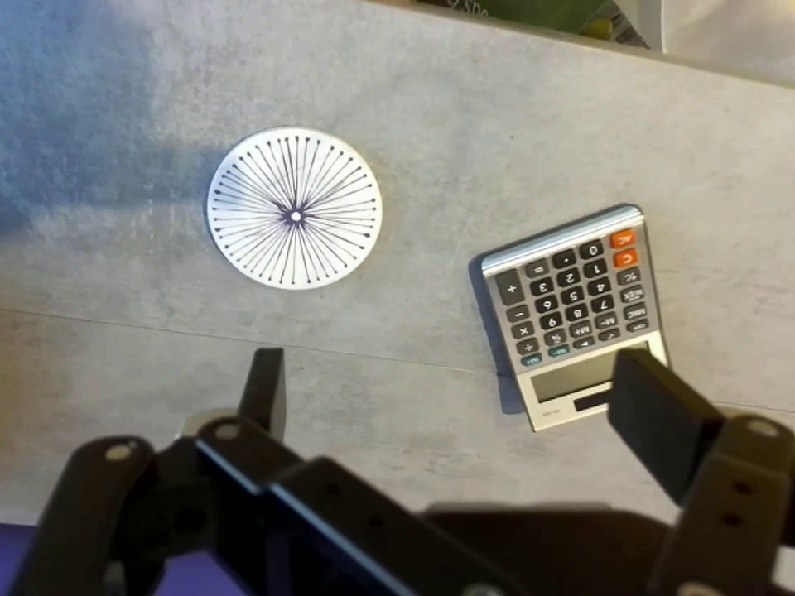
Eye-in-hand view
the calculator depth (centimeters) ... 38
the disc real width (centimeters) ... 10
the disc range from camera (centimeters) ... 36
